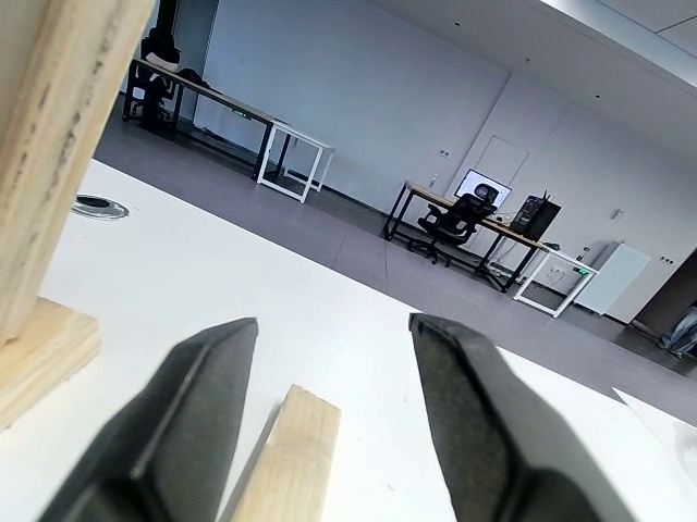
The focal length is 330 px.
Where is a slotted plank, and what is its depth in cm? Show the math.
Location: (286, 488)
Edges: (262, 452), (327, 480)
Apparent span = √((327 - 262)² + (480 - 452)²) = 71 px
Real span ≈ 3.2 cm
Distance from the camera = focal length × real span / apparent span = 330 × 3.2 / 71 = 14.9 cm
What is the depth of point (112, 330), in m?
0.200
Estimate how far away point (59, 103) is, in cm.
10.3
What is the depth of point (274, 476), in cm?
14.1
